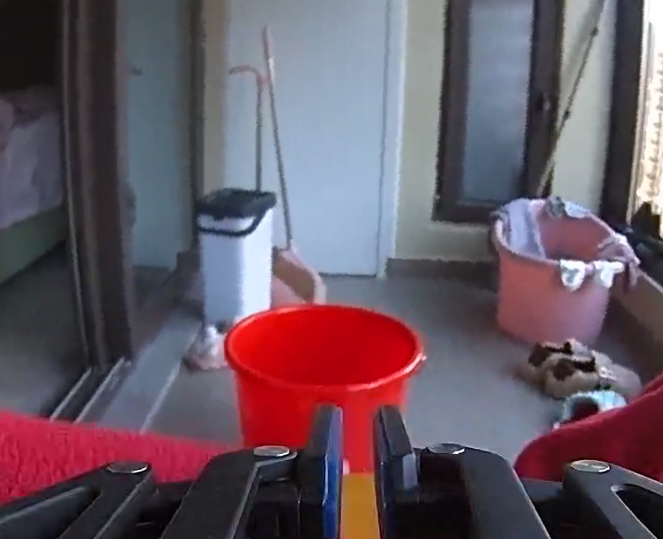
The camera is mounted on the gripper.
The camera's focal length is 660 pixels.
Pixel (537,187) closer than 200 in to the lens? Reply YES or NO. YES
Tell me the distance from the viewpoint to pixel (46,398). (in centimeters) 149.0
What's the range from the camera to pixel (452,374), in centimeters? 179.6
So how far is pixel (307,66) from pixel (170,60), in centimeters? 49.7
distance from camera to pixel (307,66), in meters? 2.308
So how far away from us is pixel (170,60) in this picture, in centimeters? 223.1
